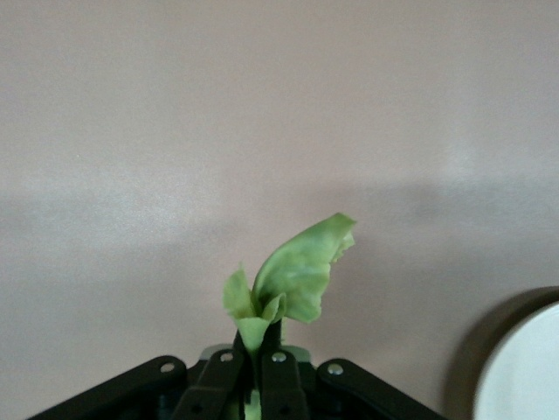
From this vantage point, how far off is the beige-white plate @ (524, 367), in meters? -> 0.27 meters.
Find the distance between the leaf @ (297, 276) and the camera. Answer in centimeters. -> 15 centimeters.
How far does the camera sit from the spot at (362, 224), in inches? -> 11 inches.
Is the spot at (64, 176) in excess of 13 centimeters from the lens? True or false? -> True.
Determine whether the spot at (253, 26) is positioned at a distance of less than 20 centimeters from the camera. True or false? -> False.
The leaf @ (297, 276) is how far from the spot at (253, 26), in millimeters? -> 215 millimeters.
